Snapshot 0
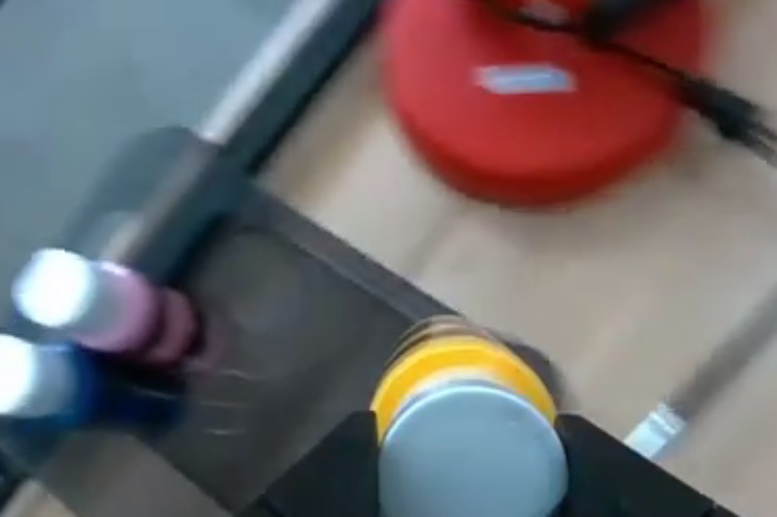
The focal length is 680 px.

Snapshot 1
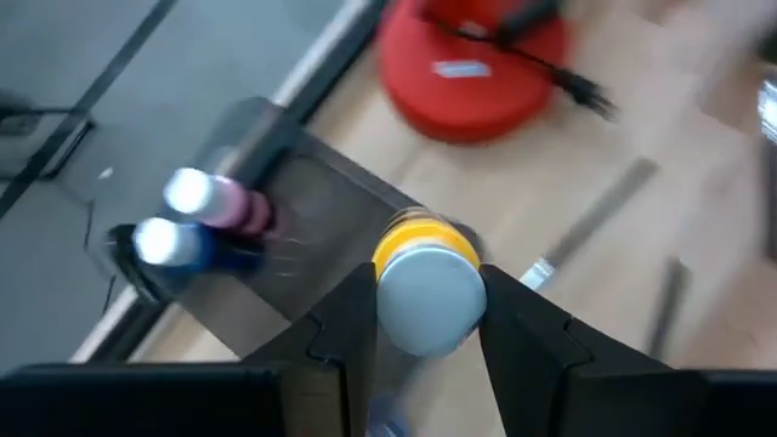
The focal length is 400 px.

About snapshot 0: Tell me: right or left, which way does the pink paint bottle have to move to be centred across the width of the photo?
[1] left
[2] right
2

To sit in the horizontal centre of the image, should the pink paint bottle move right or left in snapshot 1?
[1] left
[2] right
2

